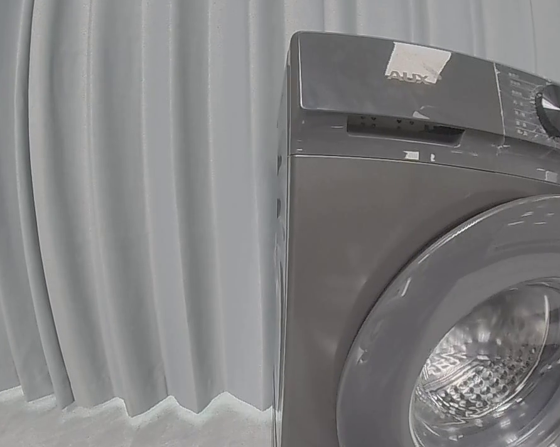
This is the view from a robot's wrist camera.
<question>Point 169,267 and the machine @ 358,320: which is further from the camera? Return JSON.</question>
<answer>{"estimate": "point 169,267"}</answer>
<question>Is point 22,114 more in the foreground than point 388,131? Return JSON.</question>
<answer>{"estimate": false}</answer>
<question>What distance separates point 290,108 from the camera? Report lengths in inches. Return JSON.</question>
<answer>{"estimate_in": 12}</answer>
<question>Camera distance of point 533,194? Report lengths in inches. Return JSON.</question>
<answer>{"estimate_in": 13}</answer>
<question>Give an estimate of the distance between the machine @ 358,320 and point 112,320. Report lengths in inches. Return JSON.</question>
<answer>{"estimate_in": 29}</answer>
